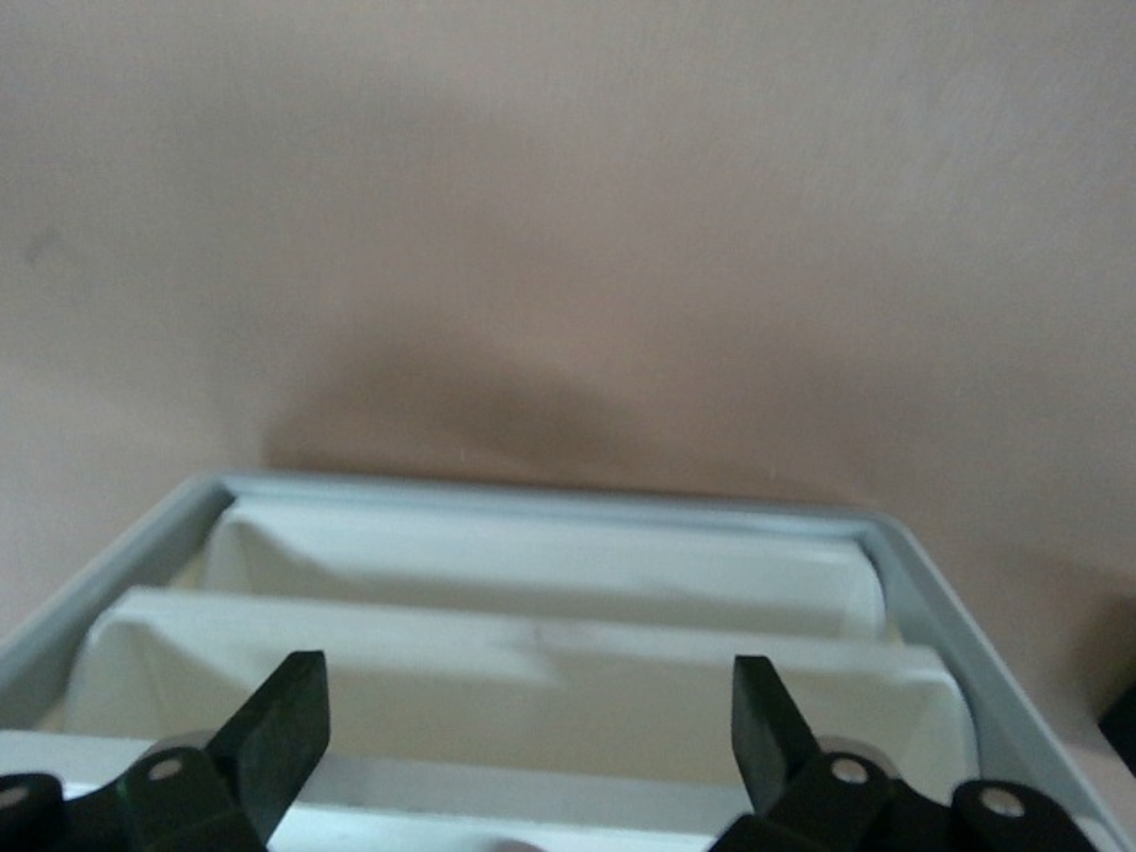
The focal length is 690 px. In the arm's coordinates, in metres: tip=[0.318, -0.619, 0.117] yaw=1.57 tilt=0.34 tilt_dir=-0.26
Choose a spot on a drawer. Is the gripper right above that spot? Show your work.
Drawer: at (533, 661)
Spot straight below the gripper: (574, 463)
Offset right in the picture ≈ -0.004 m
Offset up in the picture ≈ -0.018 m
Picture right, in the arm's axes = (cos(yaw), sin(yaw)) = (cos(1.57), sin(1.57)) = (0.001, 1.000)
Picture up, in the arm's axes = (-sin(yaw), cos(yaw)) = (-1.000, 0.001)
Move = offset right × picture right + offset up × picture up = -0.004 × (0.001, 1.000) + (-0.018) × (-1.000, 0.001) = (0.018, -0.004) m
New position = tip + move = (0.318, -0.619) + (0.018, -0.004) = (0.336, -0.623) m
Distance to move = √(0.018² + (-0.004)²) = 0.018 m
Lined up (within 0.02 m)? 0.018 < 0.02, so yes
